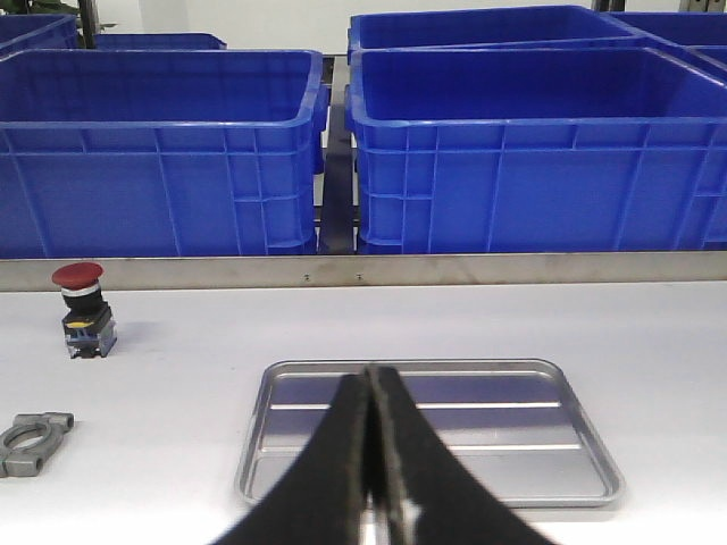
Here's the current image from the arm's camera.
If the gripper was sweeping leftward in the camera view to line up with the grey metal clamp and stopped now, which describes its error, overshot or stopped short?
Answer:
stopped short
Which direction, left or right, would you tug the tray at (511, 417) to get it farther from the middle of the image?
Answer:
right
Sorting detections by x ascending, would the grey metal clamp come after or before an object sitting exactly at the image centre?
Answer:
before
